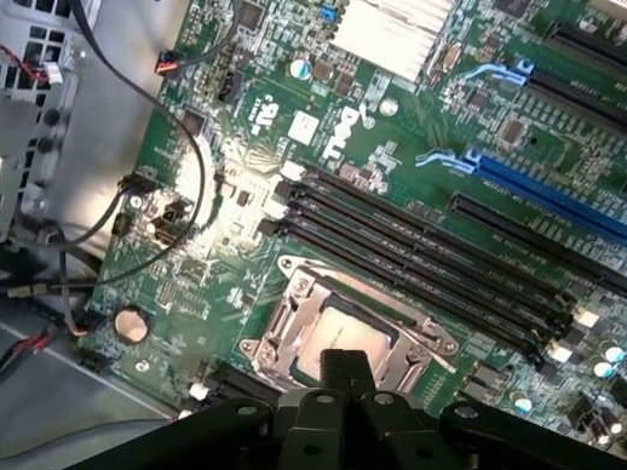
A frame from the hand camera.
measured depth of the cpu (centimetres) = 24.9
pixel of the finned heatsink = <398, 16>
distance from camera to the board seen at <406, 160> (centimetres) = 22.8
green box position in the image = Green box not visible
